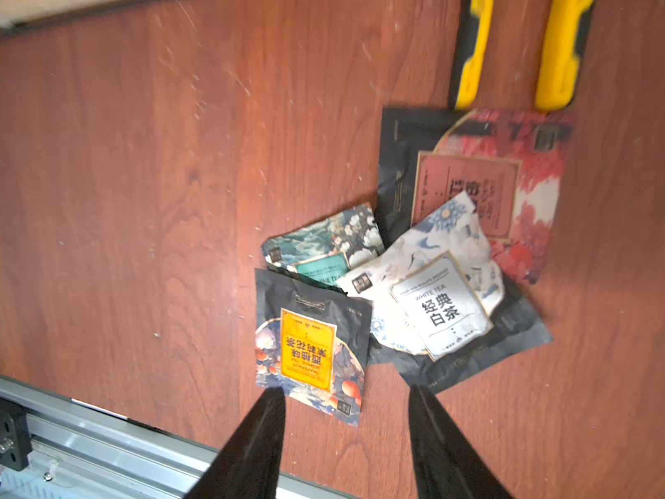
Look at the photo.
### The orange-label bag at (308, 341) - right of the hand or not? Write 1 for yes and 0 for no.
0

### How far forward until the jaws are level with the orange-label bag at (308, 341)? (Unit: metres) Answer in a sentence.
Looking down the gripper's axis, the fingertips are behind the orange-label bag at (308, 341) by 0.065 m.

